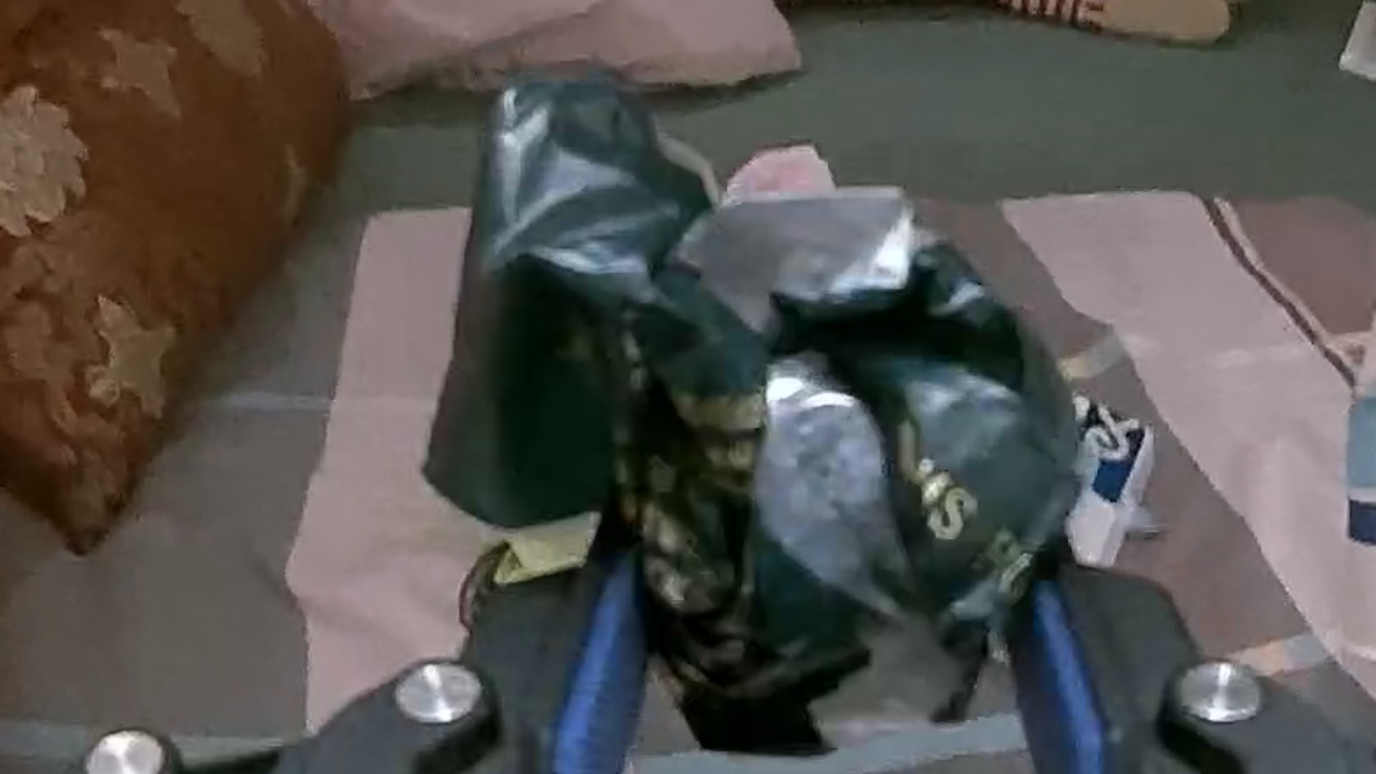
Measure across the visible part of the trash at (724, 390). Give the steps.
Physical span: about 4.4 cm
Edges: (609, 513), (907, 199)
Span in the image = sqrt((907 - 609)^2 + (513 - 199)^2) = 433 px
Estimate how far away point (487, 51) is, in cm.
79.6
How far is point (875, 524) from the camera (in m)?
0.095
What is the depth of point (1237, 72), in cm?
104.8
